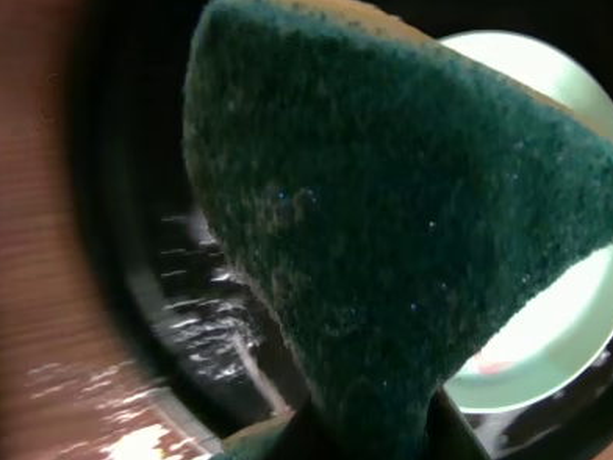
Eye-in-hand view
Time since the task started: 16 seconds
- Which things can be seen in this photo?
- A green sponge-like pad, a pale mint round dish, a black item with a curved rim, and dark gripper parts at the bottom edge are in view.
- does pixel (127,355) sit further than 100 mm away from the lens
- Yes
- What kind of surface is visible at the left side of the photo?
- It is a reddish-brown, shiny surface that looks like wood.
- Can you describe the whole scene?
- A dark green sponge-like pad with a tan layer along one edge is close to the camera, covering much of the view. Behind it are a pale mint round dish and a wet, shiny black surface with a curved rim. A reddish-brown surface with bright reflections shows on the left.
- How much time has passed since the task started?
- 16 seconds have passed since the task started.
